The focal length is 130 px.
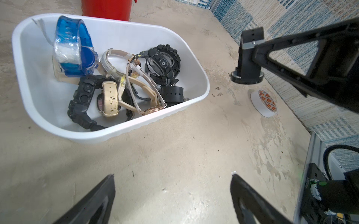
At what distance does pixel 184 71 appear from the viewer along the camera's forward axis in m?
0.270

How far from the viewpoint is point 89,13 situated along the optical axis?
23.8 cm

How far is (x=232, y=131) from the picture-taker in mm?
295

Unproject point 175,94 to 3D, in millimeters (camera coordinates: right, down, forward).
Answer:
(2, -19, 175)

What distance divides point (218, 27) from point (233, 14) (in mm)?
107

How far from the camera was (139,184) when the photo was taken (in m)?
0.167

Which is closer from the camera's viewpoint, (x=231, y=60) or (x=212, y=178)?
(x=212, y=178)

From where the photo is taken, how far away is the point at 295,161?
1.166ft

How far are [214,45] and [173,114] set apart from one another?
0.358 m

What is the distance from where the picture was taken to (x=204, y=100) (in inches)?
11.86

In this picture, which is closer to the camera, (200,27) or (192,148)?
(192,148)

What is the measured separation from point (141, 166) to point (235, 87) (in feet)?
1.152

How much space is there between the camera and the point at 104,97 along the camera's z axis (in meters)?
0.151

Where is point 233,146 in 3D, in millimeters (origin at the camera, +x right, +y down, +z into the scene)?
(130, 77, 274)

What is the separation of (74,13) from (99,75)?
0.626 feet

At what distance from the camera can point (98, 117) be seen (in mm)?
177

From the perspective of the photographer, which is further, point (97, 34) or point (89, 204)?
point (97, 34)
